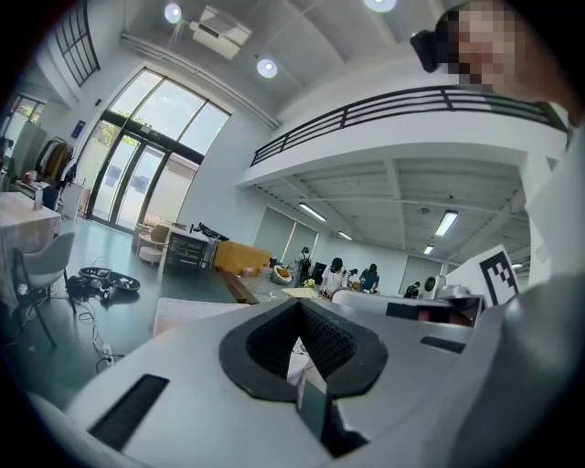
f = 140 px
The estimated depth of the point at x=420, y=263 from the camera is 4.24 metres.
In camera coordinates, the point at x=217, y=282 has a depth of 2.36 metres.
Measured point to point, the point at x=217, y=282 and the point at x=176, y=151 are 3.49 metres apart.
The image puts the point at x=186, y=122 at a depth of 2.54 metres.
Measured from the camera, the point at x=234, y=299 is 2.05 metres away.
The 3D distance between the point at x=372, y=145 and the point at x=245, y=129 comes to 4.07 metres.
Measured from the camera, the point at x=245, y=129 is 3.54 metres away.
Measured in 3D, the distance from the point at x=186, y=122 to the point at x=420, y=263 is 9.10 metres.
